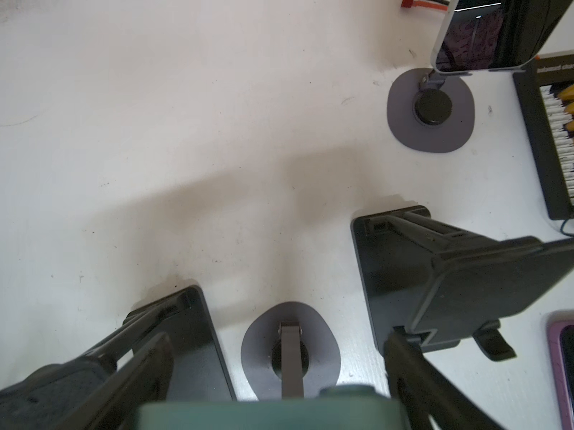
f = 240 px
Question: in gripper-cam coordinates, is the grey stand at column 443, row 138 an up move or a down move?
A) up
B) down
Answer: A)

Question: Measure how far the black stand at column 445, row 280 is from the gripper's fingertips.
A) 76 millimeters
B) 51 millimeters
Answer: A)

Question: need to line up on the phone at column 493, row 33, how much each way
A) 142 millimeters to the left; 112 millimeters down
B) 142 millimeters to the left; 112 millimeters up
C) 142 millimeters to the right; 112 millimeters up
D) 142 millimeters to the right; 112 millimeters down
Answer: C)

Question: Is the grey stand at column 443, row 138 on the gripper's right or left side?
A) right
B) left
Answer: A)

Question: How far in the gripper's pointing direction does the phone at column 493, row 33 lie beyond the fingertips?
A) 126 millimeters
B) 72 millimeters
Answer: A)

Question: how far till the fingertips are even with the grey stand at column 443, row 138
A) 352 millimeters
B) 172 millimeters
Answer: B)

